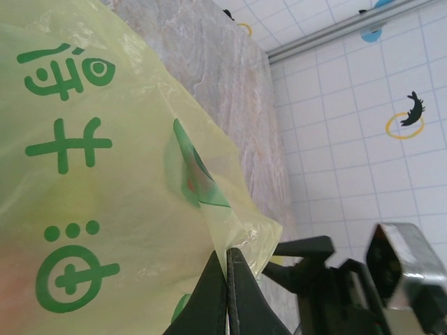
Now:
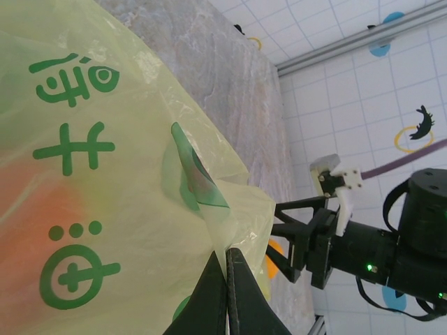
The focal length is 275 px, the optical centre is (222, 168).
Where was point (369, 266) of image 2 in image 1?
moved
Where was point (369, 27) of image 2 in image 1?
[360, 12]
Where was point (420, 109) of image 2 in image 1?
[411, 95]
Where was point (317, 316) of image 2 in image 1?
hidden
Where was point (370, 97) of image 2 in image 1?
[361, 83]
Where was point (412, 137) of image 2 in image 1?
[403, 123]
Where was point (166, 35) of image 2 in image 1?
[152, 19]
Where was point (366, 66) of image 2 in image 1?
[357, 52]
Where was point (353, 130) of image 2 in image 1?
[344, 117]
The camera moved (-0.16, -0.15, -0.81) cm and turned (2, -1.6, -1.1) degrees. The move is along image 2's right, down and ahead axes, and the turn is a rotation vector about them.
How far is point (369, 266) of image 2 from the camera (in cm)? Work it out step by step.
Match in image 1: it moved, so can't triangulate
Estimated depth: about 27.0 cm
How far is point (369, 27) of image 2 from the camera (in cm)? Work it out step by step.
Match in image 1: (360, 12)
Lens distortion: small
Without the rotation = (360, 12) rotated by (-2, 1.6, 1.1) degrees = (370, 25)
Parallax in y = 25 - 27 = -2 px, too small to triangulate
Estimated depth: about 69.8 cm
